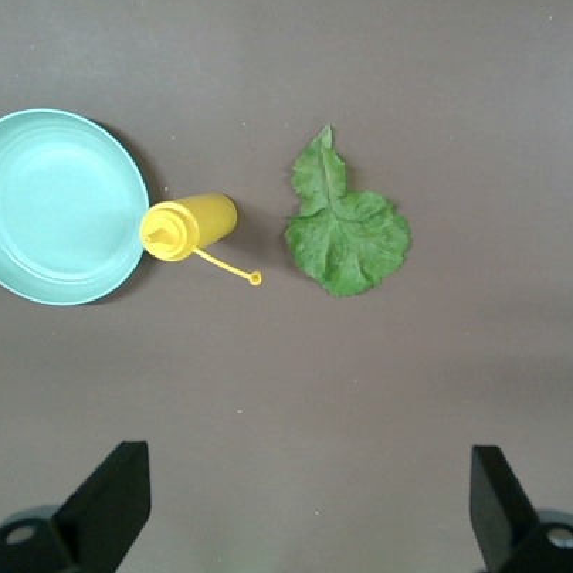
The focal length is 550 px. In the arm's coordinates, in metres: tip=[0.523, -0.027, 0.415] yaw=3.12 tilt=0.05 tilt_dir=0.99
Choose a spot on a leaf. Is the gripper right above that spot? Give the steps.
Leaf: at (349, 240)
Where the gripper would land: (348, 251)
Error right in the picture ≈ 0.002 m
Error up in the picture ≈ 0.012 m
Picture right, in the arm's axes = (cos(yaw), sin(yaw)) = (cos(3.12), sin(3.12)) = (-1.000, 0.022)
Picture up, in the arm's axes = (-sin(yaw), cos(yaw)) = (-0.022, -1.000)
Move = error right · picture right + error up · picture up = 0.002 · (-1.000, 0.022) + 0.012 · (-0.022, -1.000) = (-0.002, -0.012) m
Target = tip + move = (0.523, -0.027) + (-0.002, -0.012) = (0.521, -0.039) m
Length of the move = √((-0.002)² + (-0.012)²) = 0.012 m
Lined up (within 0.02 m)? 0.012 < 0.02, so yes
